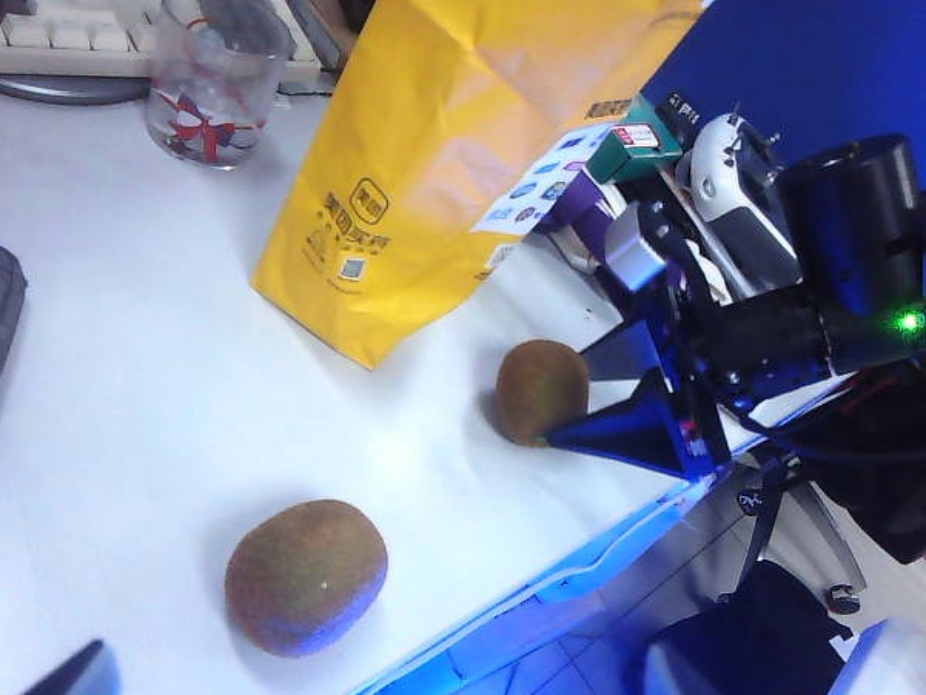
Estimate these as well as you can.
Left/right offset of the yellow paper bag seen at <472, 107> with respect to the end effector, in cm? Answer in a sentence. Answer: Measured sideways from the fingers, the position of the yellow paper bag seen at <472, 107> is 2 centimeters right.
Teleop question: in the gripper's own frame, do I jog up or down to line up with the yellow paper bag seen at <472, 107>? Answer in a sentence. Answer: In the tool frame, pointing straight at the yellow paper bag seen at <472, 107> requires the gripper to move up.
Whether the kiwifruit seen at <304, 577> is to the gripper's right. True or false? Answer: false
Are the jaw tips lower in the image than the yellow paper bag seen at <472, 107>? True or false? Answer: True.
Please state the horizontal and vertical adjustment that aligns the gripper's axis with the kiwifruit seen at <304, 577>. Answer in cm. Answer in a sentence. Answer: In the gripper frame, pointing the fingers straight at the kiwifruit seen at <304, 577> calls for a shift of 5 centimeters left and 13 centimeters down.
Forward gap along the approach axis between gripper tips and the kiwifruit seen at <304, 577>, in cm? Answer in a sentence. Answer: Only counting the approach direction, the kiwifruit seen at <304, 577> is forward of the fingertip plane by 14 centimeters.
